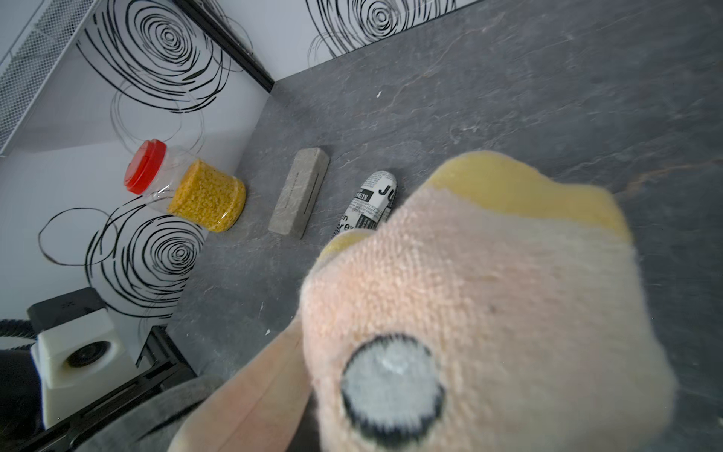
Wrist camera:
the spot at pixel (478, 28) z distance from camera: 0.38 m
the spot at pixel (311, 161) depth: 0.46 m
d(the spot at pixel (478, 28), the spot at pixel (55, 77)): 0.78 m
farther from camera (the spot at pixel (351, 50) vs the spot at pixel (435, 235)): the spot at pixel (351, 50)
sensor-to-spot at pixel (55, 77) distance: 0.49 m
